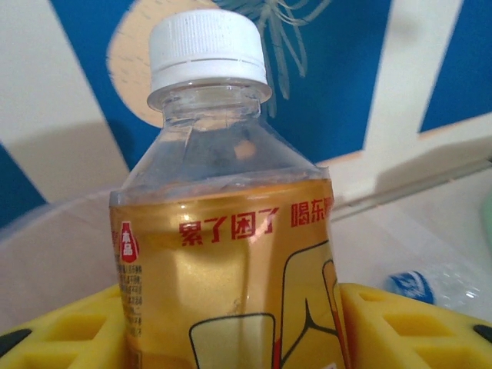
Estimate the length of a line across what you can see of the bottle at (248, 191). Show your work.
True size ~ 5.2 cm
Opposite edges: (110, 203), (330, 184)
Apparent size = sqrt((330 - 110)**2 + (203 - 184)**2) = 221 px
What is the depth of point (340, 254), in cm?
56.7
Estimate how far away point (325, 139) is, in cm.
53.5
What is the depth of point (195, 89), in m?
0.09
